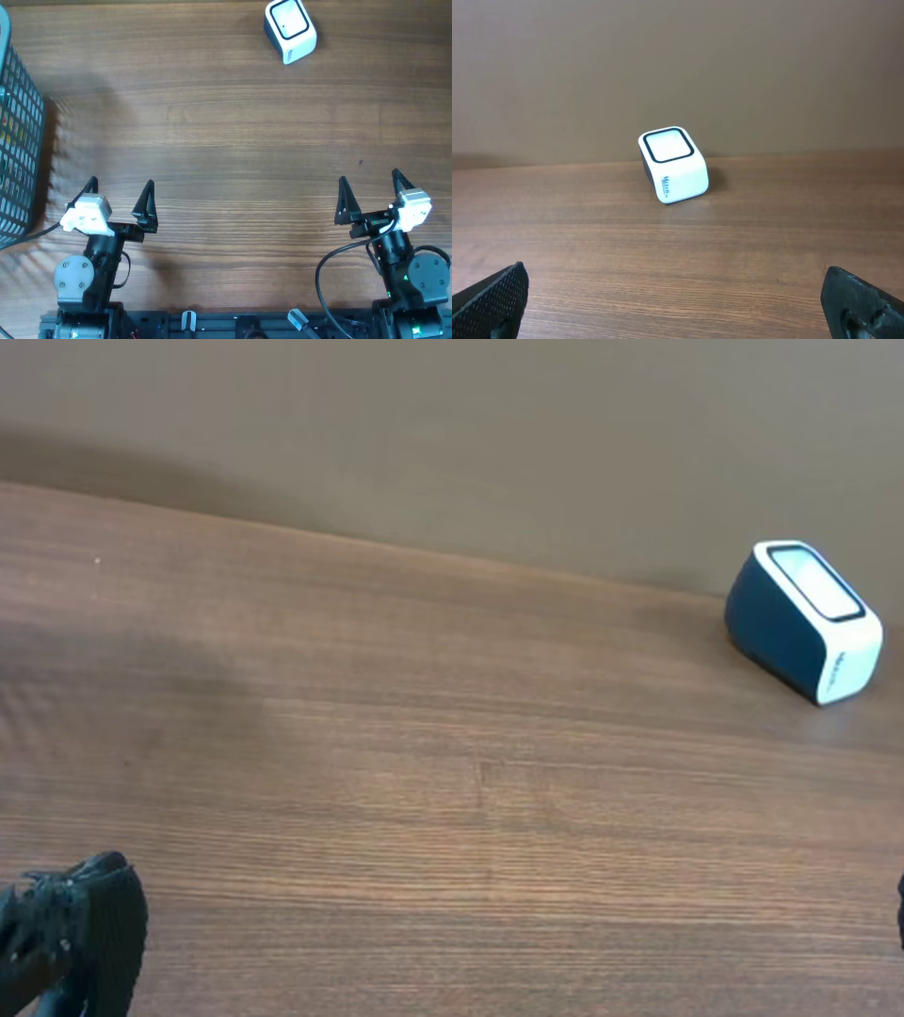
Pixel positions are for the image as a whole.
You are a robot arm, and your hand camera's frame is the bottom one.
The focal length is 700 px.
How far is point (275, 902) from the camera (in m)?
0.281
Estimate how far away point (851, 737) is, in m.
0.518
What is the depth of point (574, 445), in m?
0.590
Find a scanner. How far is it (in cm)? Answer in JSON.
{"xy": [808, 623], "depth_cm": 52.7}
